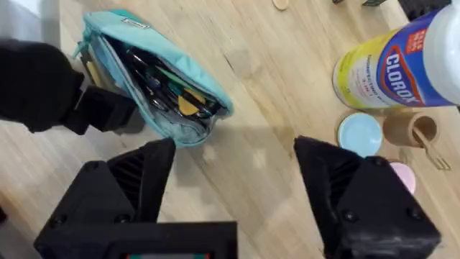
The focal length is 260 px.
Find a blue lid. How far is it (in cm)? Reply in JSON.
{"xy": [359, 133], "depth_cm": 45.1}
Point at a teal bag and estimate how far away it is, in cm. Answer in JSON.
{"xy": [150, 79], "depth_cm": 38.1}
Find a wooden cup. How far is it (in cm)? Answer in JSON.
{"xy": [410, 129], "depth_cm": 41.2}
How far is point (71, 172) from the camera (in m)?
0.404
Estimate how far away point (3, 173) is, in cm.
39.2
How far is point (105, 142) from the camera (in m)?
0.409
